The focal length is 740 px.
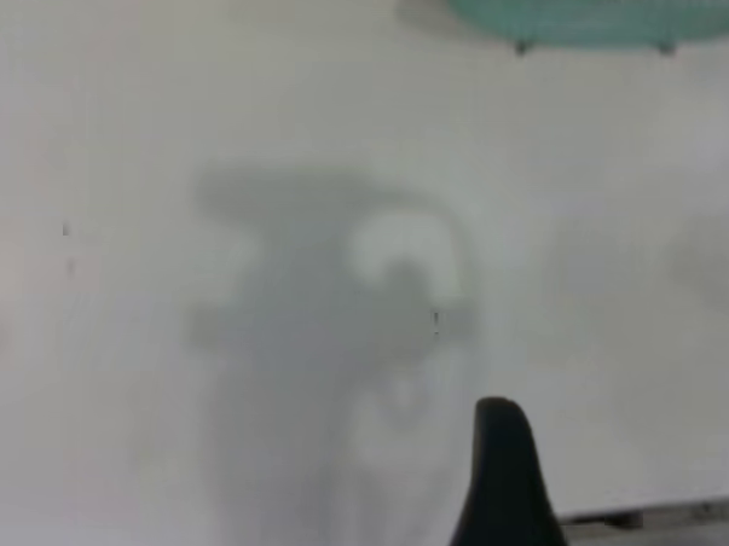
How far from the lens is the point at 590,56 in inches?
17.08

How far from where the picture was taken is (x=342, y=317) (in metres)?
0.441

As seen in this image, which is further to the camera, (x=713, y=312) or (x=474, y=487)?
(x=713, y=312)

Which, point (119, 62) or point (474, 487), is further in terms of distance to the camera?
point (119, 62)

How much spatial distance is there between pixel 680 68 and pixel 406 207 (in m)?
0.179

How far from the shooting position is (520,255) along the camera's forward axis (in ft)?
1.447

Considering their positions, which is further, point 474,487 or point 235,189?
point 235,189

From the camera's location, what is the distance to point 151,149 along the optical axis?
0.431 meters

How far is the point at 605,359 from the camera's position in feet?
1.468

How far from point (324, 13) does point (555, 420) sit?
0.908ft

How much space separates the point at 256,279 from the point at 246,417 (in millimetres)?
83

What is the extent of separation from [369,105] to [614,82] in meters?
0.144

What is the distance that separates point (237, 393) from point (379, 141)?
6.74 inches

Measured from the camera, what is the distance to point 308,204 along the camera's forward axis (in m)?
0.435

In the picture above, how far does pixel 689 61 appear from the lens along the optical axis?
43.6 cm

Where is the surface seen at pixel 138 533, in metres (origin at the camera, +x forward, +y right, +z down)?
(0.448, -0.135, 0.156)

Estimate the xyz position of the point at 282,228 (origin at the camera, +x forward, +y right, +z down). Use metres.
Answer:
(0.436, -0.048, -0.026)

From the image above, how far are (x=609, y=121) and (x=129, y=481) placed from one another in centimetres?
35.5

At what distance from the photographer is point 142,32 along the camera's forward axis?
0.425 m

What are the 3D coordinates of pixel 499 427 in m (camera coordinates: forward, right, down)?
(0.113, 0.021, 0.024)

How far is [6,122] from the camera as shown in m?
0.427
